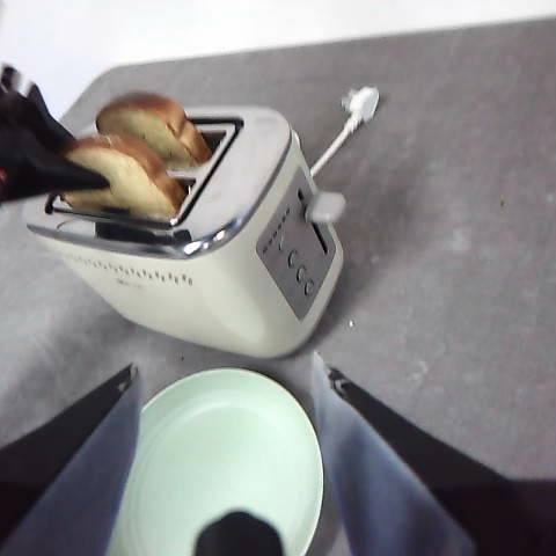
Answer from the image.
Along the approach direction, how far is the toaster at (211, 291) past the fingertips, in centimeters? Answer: 25.9 cm
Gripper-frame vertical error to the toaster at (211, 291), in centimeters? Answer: down: 8.1 cm
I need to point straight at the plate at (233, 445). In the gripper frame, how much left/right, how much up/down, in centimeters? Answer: right: 0.2 cm; down: 22.7 cm
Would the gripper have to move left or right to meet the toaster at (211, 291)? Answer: left
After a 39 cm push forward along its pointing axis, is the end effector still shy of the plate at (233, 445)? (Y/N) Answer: N
